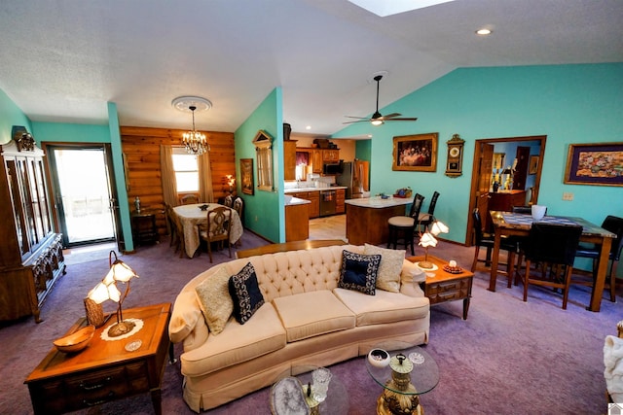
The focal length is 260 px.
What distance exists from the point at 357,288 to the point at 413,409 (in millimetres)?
1090

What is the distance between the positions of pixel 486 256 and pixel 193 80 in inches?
225

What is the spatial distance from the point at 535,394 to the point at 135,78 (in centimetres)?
580

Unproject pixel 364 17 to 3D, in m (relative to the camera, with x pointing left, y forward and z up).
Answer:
(-0.59, 2.92, 2.11)

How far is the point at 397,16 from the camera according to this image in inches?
110

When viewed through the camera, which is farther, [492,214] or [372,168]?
[372,168]

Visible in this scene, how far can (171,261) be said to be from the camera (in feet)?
15.4

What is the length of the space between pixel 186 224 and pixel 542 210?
17.7 ft

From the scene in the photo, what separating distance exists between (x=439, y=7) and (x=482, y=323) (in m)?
3.27

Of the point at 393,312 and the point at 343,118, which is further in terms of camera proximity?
the point at 343,118

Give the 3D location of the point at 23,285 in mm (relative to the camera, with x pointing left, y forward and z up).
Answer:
(3149, 2877, -853)

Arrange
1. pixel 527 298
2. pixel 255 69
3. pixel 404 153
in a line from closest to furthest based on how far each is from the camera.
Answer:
pixel 527 298 < pixel 255 69 < pixel 404 153

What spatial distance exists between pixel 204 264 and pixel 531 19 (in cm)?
527

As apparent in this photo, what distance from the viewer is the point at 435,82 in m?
5.44

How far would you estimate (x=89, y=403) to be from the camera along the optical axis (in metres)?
1.63

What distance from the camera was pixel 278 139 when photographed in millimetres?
4762

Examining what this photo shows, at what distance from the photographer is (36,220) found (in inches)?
136

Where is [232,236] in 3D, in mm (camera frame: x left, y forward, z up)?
(1520, 5035, -560)

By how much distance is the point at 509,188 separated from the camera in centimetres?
718

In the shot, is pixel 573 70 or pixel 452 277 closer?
pixel 452 277

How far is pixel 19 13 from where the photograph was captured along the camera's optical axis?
2527 mm

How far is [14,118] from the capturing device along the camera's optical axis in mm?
4070

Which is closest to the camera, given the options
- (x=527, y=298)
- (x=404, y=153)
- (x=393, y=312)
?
(x=393, y=312)
